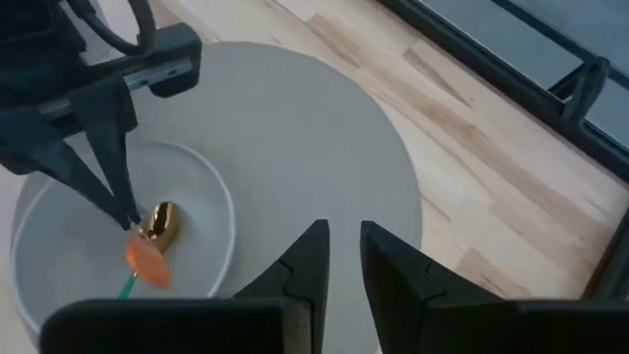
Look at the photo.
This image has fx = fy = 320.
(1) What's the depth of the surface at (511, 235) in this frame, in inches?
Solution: 12.0 inches
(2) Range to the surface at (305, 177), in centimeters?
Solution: 31.2 centimeters
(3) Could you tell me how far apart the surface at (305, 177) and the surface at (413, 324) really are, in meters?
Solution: 0.252 meters
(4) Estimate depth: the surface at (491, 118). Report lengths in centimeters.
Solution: 35.0 centimeters
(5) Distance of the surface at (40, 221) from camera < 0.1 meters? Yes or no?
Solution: no
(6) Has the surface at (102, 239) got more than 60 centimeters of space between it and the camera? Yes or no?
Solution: no
